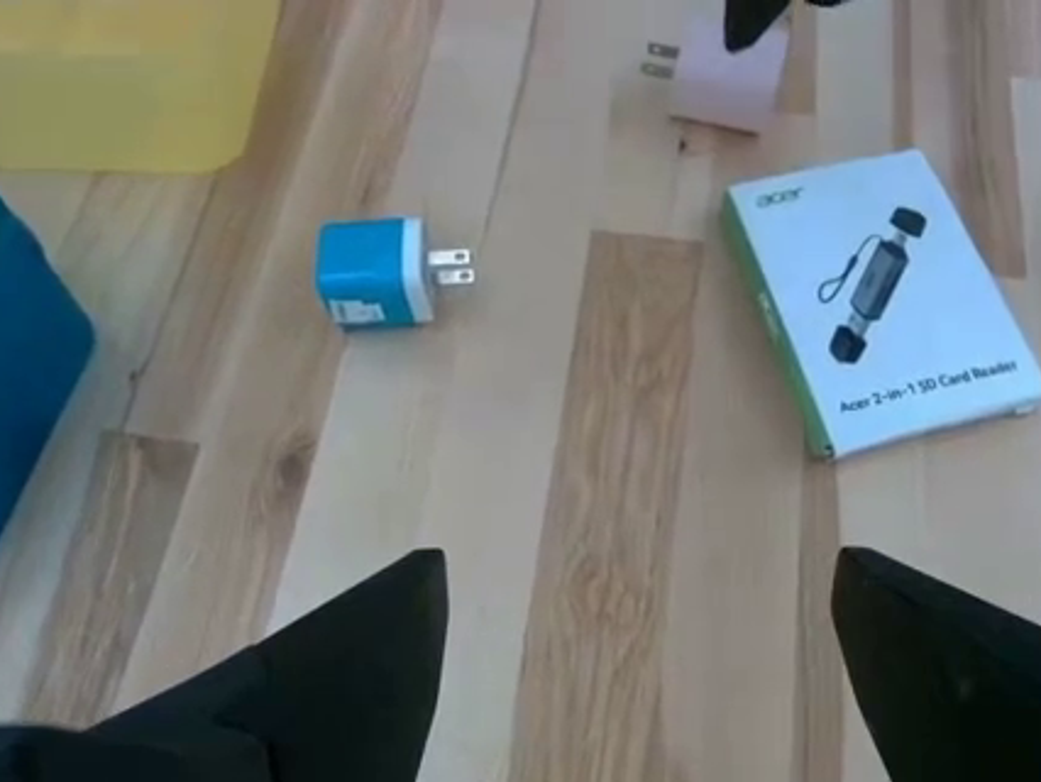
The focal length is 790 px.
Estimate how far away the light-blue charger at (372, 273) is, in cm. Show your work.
Real size ≈ 5.7 cm
Edge pixels: (316, 276), (470, 268)
Size in pixels = √((470 − 316)² + (276 − 268)²) = 154 px
Depth = focal length × real size ÷ size in pixels = 790 × 5.7 ÷ 154 = 29.2 cm
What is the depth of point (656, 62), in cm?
36.9
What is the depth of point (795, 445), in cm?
29.5
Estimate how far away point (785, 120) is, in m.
0.35
